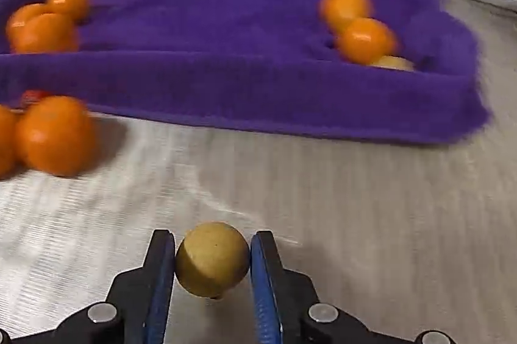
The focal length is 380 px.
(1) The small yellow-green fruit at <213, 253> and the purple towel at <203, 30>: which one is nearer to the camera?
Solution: The small yellow-green fruit
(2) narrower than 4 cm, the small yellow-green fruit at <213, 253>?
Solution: Yes
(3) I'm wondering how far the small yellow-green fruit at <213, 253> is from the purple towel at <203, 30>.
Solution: 18.1 cm
